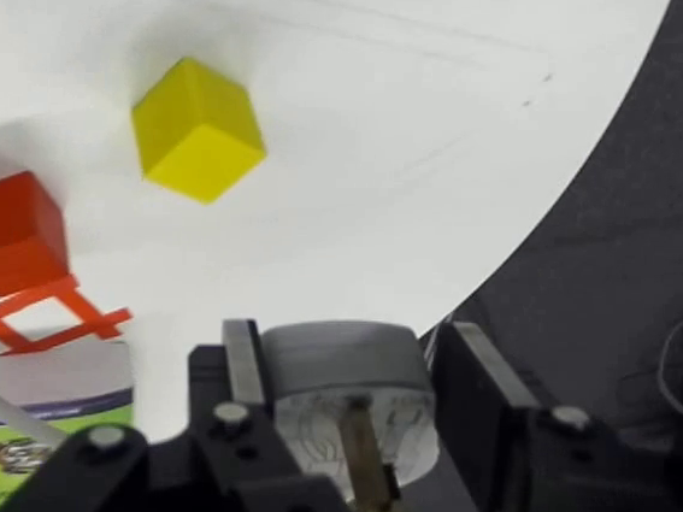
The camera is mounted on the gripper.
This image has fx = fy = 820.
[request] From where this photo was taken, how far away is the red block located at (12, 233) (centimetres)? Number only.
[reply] 44.3
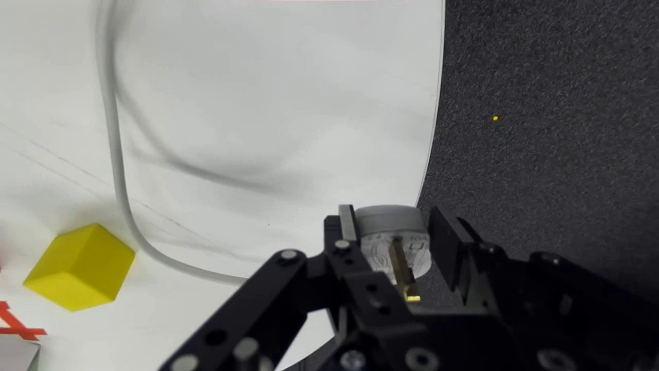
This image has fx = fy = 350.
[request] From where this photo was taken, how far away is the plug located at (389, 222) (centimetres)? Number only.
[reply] 15.5
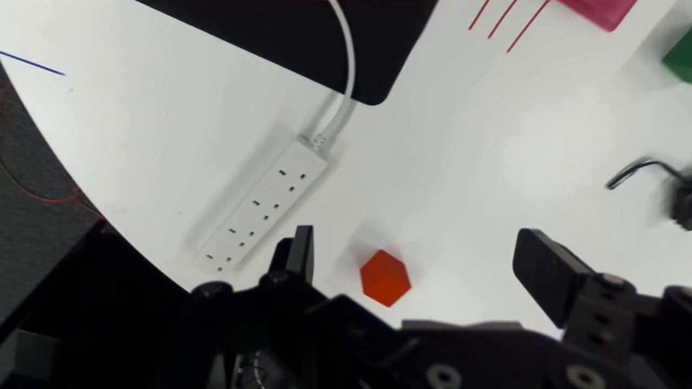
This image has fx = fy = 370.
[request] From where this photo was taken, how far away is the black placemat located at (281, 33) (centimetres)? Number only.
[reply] 38.7
